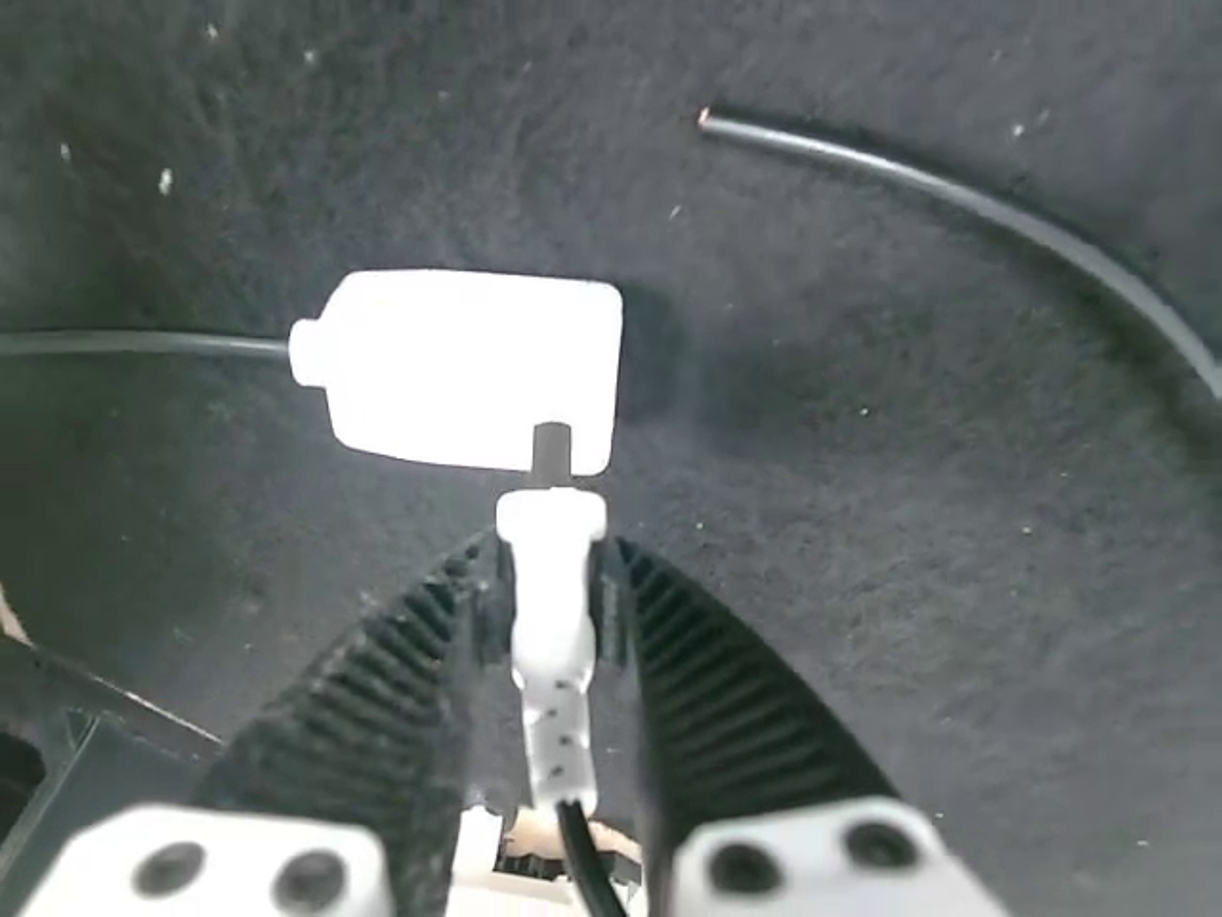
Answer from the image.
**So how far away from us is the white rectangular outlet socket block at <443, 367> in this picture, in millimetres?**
The white rectangular outlet socket block at <443, 367> has a depth from the camera of 132 millimetres.

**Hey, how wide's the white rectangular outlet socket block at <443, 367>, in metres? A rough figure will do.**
To grasp the white rectangular outlet socket block at <443, 367>, the gripper must open about 0.03 metres.

